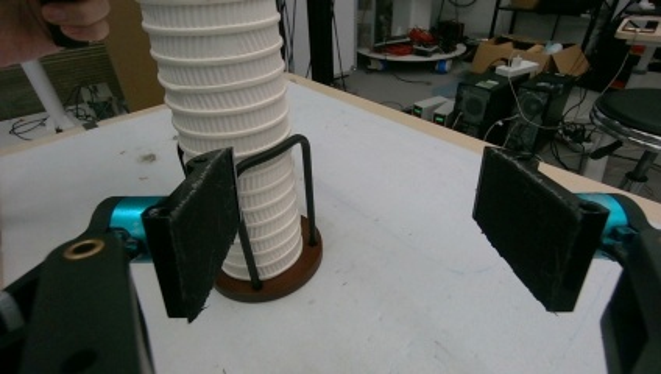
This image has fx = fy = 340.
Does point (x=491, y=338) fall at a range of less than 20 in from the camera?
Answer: Yes
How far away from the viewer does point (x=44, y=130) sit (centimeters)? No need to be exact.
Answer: Approx. 192 cm
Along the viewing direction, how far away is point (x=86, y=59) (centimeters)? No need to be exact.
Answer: Approx. 209 cm
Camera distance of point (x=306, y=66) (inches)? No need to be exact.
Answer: Approx. 66 in
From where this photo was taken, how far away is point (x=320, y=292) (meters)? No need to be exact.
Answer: Approx. 0.28 m
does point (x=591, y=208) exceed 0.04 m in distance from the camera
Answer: Yes
